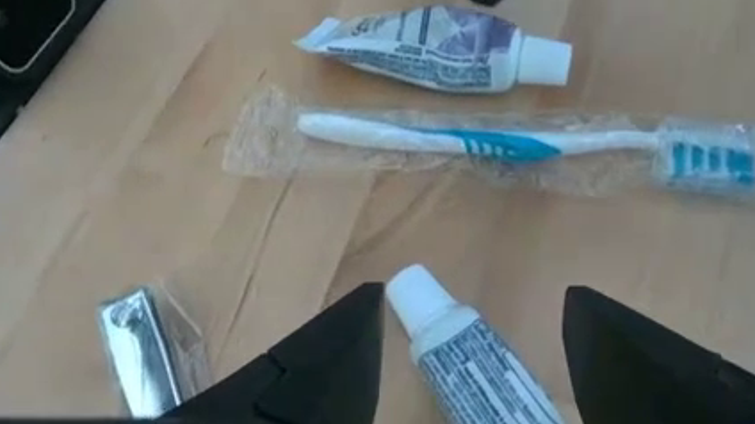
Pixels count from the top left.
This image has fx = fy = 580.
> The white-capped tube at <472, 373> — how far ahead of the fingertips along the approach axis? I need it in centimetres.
Approx. 3.5 cm.
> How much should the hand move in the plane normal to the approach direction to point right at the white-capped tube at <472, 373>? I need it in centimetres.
0.1 cm right, then 4.1 cm down.
